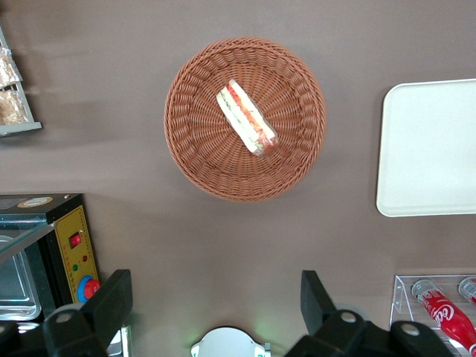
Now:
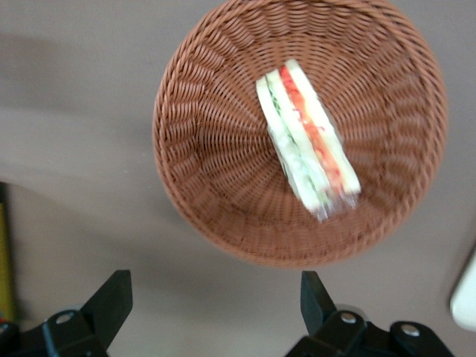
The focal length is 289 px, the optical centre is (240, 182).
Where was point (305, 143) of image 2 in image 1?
[245, 120]
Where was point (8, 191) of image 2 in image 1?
[84, 198]
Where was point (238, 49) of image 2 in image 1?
[202, 80]
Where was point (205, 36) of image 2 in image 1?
[182, 79]
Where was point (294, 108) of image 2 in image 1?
[236, 105]
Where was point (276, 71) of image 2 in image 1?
[225, 87]
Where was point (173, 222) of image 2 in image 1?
[189, 194]
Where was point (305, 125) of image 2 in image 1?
[243, 112]
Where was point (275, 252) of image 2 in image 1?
[252, 193]
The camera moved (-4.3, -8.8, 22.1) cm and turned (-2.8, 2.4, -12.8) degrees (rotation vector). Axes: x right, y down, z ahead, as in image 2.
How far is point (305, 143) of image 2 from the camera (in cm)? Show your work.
Same point in image 1: (245, 120)
Lens distortion: small
Corrected for the turn = (245, 120) rotated by (2.8, -2.4, 12.8) degrees = (248, 107)
Disparity in x = 248 - 305 = -57 px
Pixels from centre = 248 - 240 = 8 px
Depth = (focal length × move right - pixels from centre × move ahead) / disparity = (289 × (-4.3) - 8 × 22.1) / (-57) = (-1242.7 - 176.8) / (-57) = -1419.5 / (-57) = 24.9 cm
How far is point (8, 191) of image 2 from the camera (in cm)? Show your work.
Same point in image 1: (84, 198)
Lens distortion: small
Corrected for the turn = (84, 198) rotated by (2.8, -2.4, 12.8) degrees = (70, 147)
Disparity in x = 70 - 8 = 62 px
Pixels from centre = 70 - 240 = -170 px
Depth = (focal length × move right - pixels from centre × move ahead) / disparity = (289 × (-4.3) - (-170) × 22.1) / 62 = (-1242.7 - (-3757)) / 62 = 2514.3 / 62 = 40.6 cm
